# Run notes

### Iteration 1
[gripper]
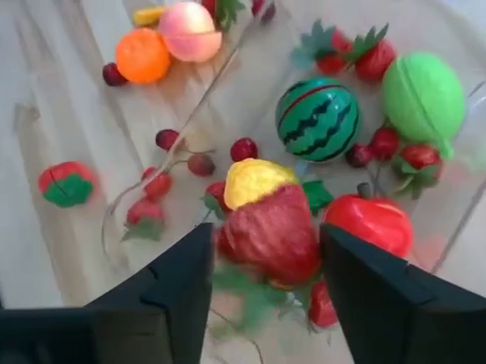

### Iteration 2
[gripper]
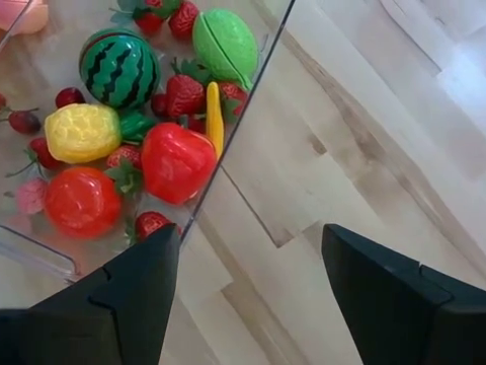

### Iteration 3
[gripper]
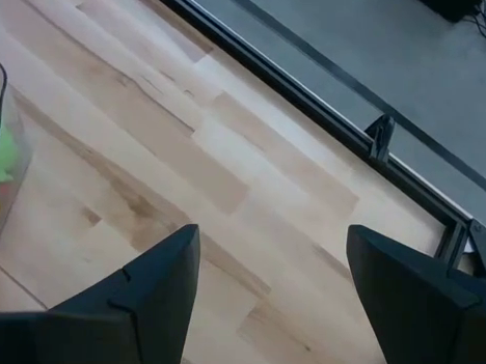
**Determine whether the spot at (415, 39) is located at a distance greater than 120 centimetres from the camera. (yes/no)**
yes

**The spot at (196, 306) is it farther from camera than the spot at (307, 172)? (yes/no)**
no

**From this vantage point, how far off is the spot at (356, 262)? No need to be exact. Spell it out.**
ten centimetres

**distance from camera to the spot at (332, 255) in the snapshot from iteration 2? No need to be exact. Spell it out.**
ten centimetres

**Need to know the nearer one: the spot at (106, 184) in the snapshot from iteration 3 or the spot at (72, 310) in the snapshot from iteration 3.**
the spot at (72, 310) in the snapshot from iteration 3

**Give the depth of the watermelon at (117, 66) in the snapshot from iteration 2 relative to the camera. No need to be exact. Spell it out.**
twenty-four centimetres

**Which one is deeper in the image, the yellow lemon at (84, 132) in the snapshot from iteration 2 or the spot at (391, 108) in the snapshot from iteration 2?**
the spot at (391, 108) in the snapshot from iteration 2

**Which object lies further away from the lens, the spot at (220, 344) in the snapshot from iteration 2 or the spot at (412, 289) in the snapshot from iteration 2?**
the spot at (220, 344) in the snapshot from iteration 2

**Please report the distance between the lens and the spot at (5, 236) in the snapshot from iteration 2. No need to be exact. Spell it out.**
twenty-six centimetres

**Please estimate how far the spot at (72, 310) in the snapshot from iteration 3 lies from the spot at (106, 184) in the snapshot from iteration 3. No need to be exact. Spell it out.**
thirty-two centimetres

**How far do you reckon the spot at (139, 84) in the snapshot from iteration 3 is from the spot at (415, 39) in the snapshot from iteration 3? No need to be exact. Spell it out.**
two hundred twenty-one centimetres

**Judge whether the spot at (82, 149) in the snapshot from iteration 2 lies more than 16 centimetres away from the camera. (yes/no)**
yes

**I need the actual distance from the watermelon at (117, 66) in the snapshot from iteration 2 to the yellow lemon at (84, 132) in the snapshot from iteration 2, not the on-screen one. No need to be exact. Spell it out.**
five centimetres

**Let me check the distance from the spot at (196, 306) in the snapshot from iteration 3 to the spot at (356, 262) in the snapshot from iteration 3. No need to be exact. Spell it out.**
twenty-six centimetres

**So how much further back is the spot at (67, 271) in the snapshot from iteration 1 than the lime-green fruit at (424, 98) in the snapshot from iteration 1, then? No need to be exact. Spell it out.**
nine centimetres

